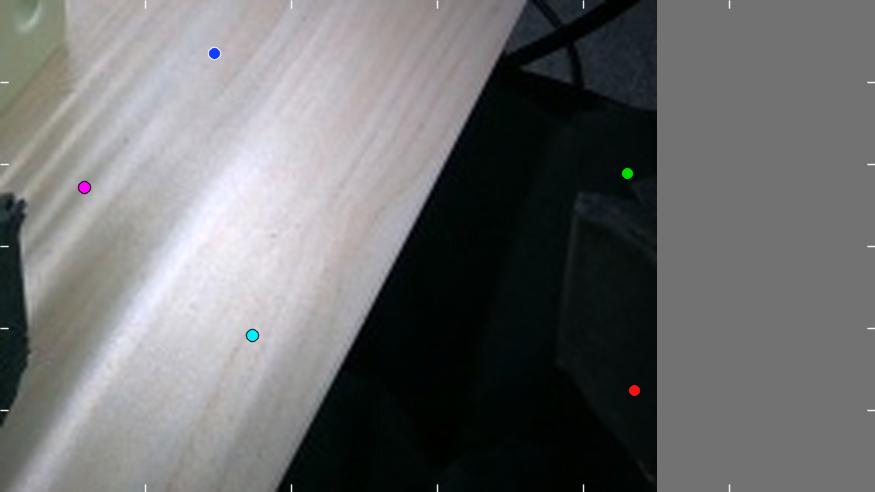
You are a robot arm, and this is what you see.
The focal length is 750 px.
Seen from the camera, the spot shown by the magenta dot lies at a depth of 14 cm.
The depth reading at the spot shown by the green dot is 29 cm.
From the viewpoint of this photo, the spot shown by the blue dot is 17 cm away.
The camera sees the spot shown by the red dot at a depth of 9 cm.
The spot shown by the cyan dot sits 14 cm from the camera.
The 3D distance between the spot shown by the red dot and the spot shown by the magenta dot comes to 10 cm.
